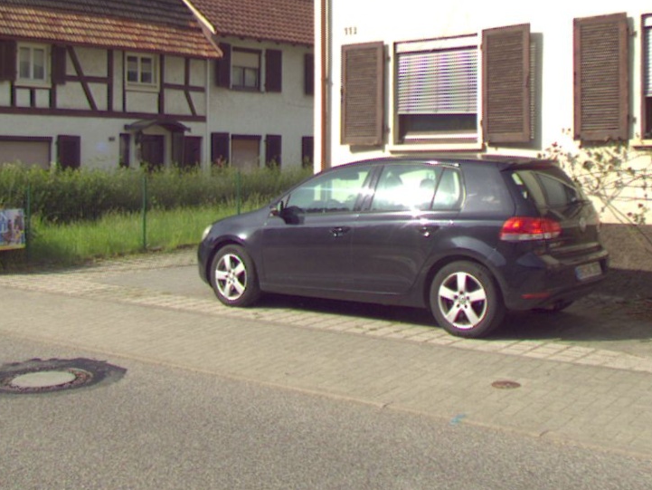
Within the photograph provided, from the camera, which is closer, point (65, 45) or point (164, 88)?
point (65, 45)

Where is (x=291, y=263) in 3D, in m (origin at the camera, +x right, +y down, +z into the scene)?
(-0.34, 0.16, 8.55)

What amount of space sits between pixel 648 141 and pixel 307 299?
3818 mm

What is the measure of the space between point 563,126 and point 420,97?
188 centimetres

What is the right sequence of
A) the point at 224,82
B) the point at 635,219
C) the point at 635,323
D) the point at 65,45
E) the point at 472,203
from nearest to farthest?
the point at 472,203 → the point at 635,323 → the point at 635,219 → the point at 65,45 → the point at 224,82

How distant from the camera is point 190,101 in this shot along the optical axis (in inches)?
1009

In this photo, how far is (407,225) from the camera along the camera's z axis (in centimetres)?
750

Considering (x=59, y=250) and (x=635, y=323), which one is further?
(x=59, y=250)

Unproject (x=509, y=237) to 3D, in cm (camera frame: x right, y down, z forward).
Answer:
(142, -7, 718)

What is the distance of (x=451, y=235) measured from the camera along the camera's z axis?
24.4 feet

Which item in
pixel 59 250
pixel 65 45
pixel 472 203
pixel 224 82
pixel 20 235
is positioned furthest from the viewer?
pixel 224 82

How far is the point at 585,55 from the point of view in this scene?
944cm

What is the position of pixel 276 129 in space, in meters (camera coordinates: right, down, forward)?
(-1.58, -3.49, 27.85)

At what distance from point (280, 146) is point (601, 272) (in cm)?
2072

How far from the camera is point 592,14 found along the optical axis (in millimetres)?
9461

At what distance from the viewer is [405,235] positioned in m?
7.65

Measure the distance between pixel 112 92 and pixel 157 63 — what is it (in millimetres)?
1745

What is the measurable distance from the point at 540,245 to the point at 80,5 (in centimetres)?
1966

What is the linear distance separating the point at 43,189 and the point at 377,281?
10.9 m

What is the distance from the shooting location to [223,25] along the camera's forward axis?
1031 inches

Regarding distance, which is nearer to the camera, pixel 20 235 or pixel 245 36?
pixel 20 235

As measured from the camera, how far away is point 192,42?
2571 cm

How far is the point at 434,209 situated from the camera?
7.70 meters
